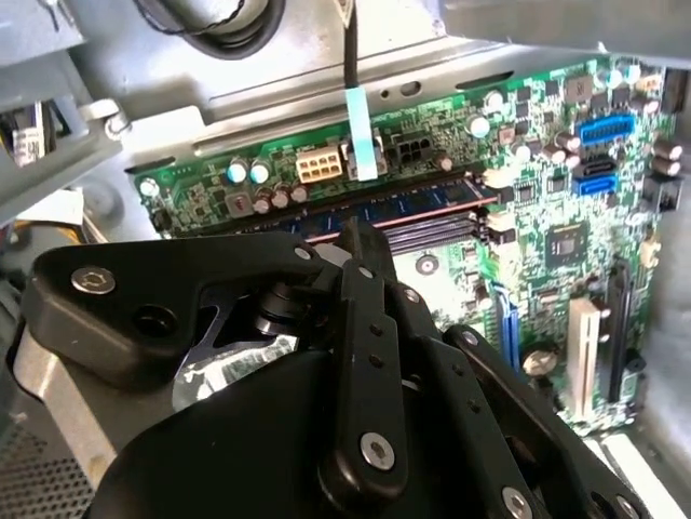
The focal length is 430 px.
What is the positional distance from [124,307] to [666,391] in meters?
0.297

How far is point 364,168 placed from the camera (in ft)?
0.565

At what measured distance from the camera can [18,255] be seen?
0.719 feet

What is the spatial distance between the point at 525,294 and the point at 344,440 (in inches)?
7.78

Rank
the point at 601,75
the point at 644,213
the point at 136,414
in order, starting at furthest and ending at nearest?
the point at 644,213
the point at 601,75
the point at 136,414

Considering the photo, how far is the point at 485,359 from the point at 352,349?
45 millimetres

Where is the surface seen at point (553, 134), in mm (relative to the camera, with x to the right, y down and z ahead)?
(94, -56, 190)

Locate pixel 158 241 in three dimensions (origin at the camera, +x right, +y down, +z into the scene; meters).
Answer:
(-0.038, -0.003, 0.086)

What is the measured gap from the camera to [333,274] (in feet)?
0.392

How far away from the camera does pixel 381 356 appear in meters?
0.084

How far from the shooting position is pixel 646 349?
256 mm

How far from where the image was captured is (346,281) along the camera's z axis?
0.363ft

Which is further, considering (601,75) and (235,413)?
(601,75)

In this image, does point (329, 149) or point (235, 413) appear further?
point (329, 149)

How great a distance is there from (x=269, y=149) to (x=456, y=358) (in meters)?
0.129

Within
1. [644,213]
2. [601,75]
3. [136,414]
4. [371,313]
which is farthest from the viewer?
[644,213]

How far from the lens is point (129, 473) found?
0.167 feet

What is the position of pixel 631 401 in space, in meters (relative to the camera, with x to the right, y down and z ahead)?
(0.188, 0.094, 0.277)

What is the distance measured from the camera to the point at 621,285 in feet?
0.717

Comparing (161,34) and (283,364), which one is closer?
(283,364)

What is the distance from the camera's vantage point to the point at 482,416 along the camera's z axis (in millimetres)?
79

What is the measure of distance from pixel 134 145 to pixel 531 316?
8.74 inches

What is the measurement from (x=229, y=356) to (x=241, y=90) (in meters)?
0.128
